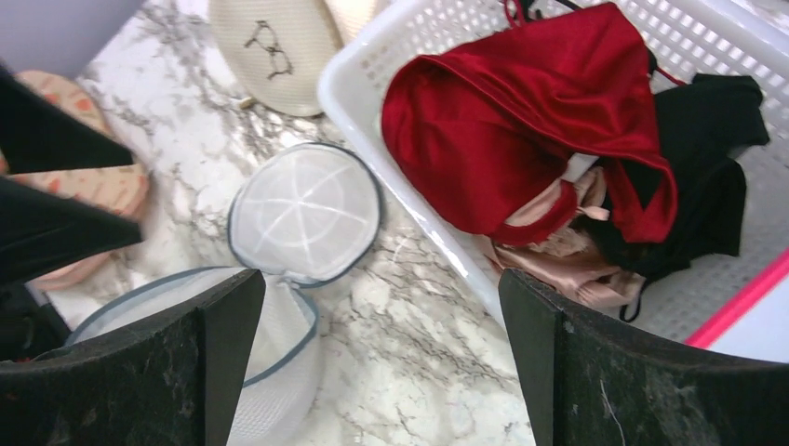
The white basket at (705,37) is how far from the camera, in mm? Digits only.
Answer: 293
How much lateral travel brings the tool tip in line with the white basket at (705,37), in mm? Digits only. Count left as positive.
Answer: -236
